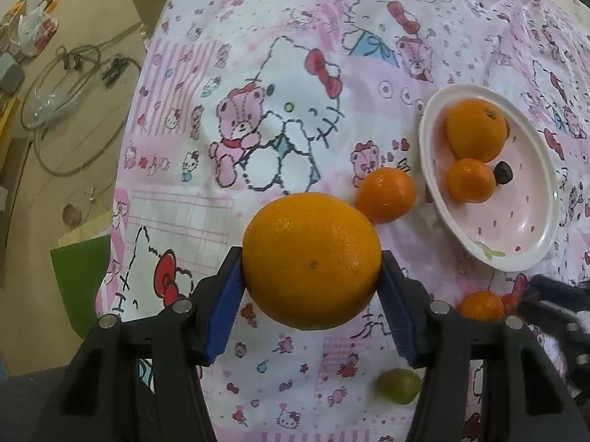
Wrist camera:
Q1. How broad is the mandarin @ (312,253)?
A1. 5.6 cm

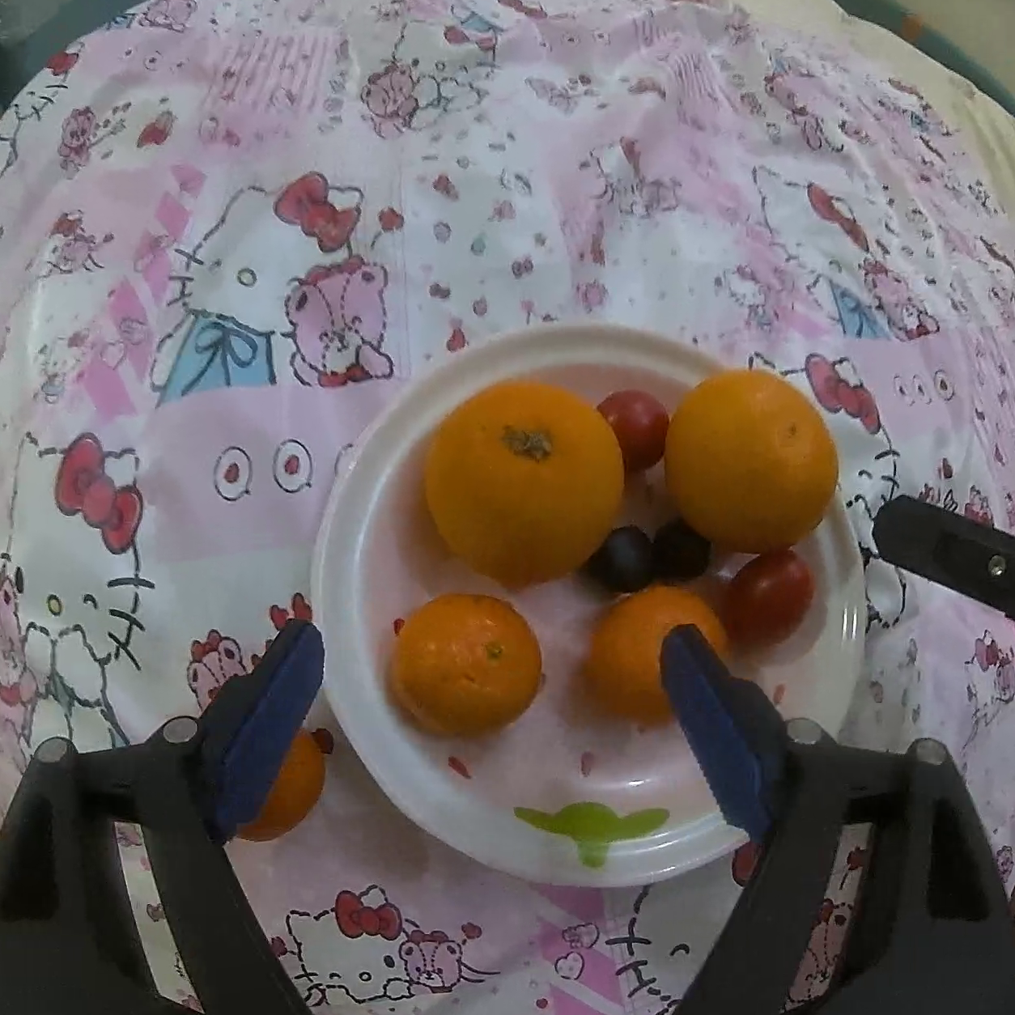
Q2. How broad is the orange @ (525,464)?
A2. 5.9 cm

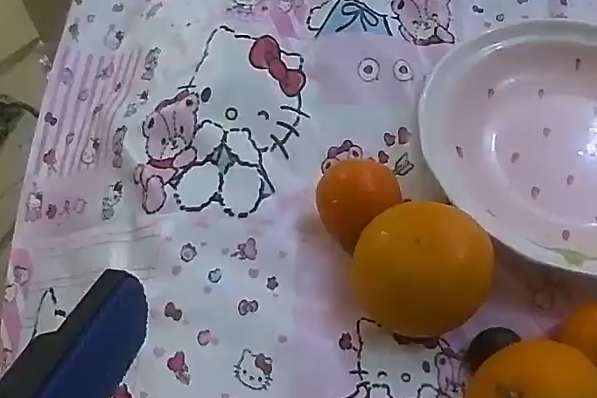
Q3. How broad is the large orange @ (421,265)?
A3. 6.3 cm

